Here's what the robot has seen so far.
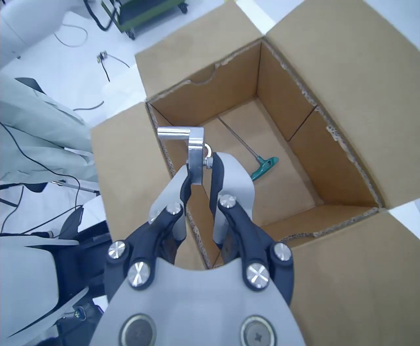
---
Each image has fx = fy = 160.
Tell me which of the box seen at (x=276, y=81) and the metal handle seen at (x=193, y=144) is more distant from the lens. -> box
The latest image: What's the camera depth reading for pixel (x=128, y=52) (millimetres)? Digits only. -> 1357
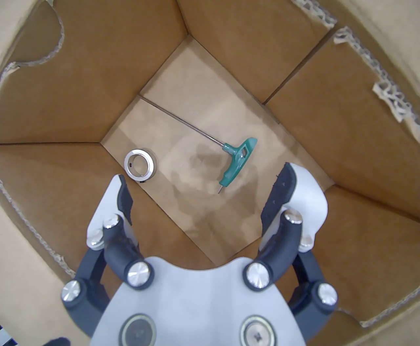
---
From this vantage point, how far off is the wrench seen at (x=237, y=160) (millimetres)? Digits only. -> 213
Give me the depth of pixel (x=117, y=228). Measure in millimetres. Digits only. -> 75
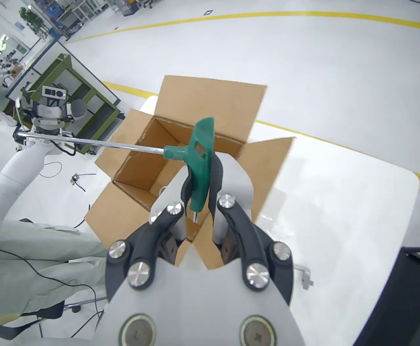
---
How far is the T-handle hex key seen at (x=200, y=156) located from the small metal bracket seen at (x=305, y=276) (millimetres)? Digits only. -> 385
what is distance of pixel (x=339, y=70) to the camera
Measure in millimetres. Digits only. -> 1113
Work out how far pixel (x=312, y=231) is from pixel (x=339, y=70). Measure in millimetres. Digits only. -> 1427
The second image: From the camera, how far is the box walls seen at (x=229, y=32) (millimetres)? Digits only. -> 135
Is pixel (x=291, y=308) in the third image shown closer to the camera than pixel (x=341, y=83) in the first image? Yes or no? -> No.
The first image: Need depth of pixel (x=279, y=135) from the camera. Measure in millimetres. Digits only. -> 359
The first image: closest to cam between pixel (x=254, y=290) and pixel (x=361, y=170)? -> pixel (x=254, y=290)
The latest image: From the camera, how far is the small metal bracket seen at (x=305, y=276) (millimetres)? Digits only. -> 313
